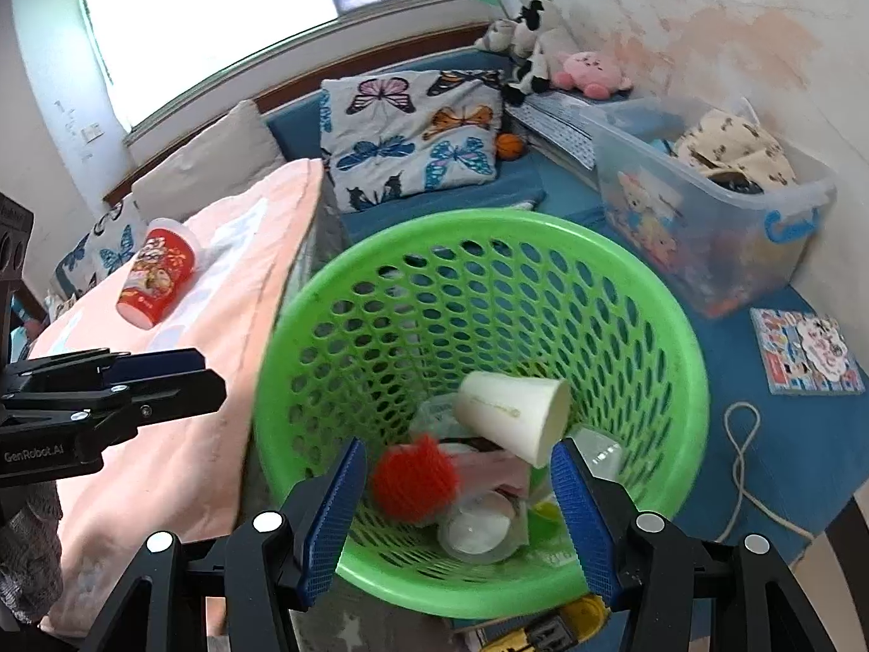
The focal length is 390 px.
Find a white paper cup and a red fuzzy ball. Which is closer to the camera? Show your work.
White paper cup: at (512, 413), depth ~ 29.9 cm
Red fuzzy ball: at (414, 476), depth ~ 26.2 cm
Compare the depths: 26.2 < 29.9
Closer to the camera: red fuzzy ball
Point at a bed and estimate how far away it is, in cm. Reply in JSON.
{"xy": [723, 371], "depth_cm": 47.7}
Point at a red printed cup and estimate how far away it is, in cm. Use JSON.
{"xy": [155, 277], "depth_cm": 33.4}
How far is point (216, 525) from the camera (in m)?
0.173
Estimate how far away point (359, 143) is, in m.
1.070
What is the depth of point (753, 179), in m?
0.408
